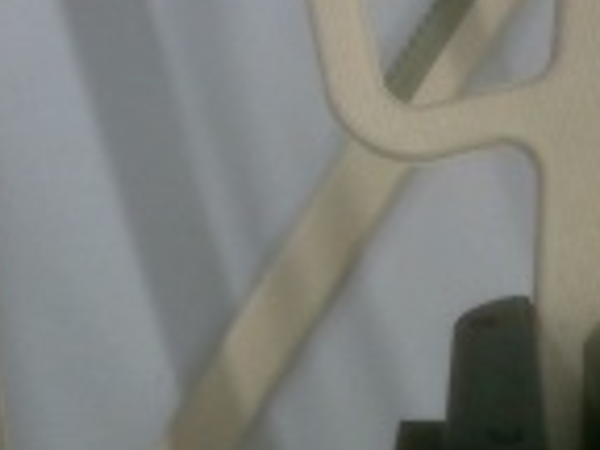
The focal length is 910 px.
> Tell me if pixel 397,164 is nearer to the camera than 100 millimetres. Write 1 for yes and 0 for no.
0
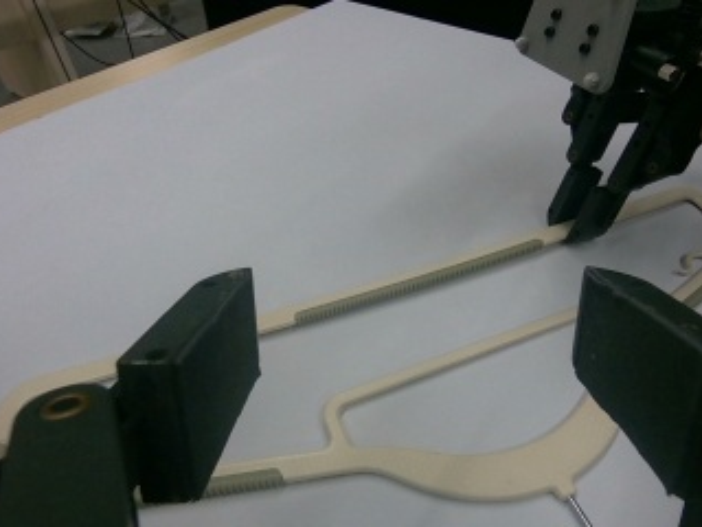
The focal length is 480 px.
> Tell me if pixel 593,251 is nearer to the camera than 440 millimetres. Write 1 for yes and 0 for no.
1
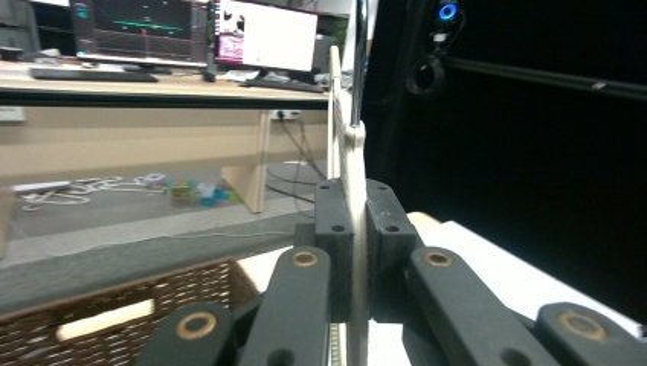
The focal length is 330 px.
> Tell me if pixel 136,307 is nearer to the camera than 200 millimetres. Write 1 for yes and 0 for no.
0
